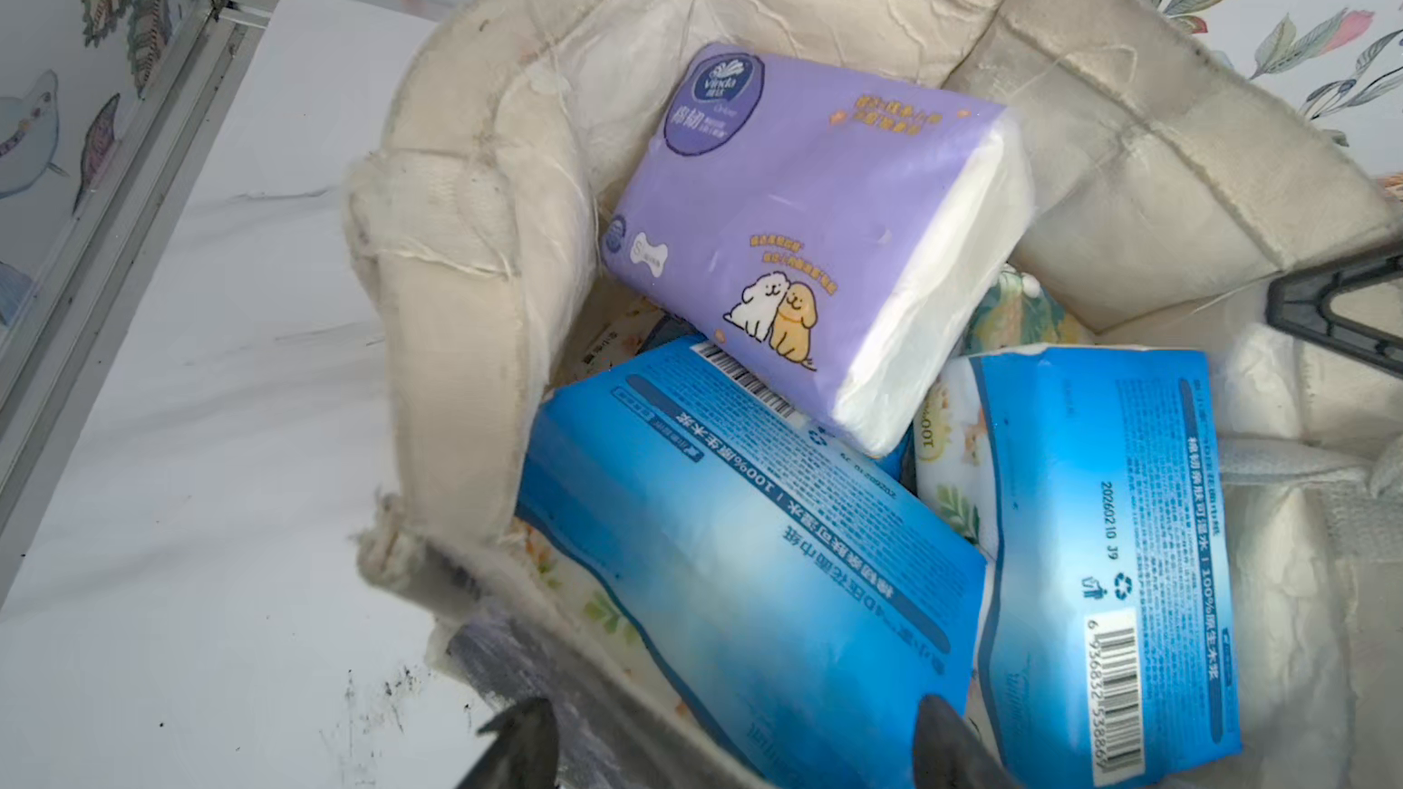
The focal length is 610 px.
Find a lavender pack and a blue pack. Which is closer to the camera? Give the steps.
Lavender pack: pixel (810, 234), depth ≈ 17.8 cm
Blue pack: pixel (753, 554), depth ≈ 15.2 cm
Compare the depths: 15.2 < 17.8
Answer: blue pack
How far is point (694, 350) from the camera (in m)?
0.185
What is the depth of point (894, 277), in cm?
16.6
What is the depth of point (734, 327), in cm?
18.2
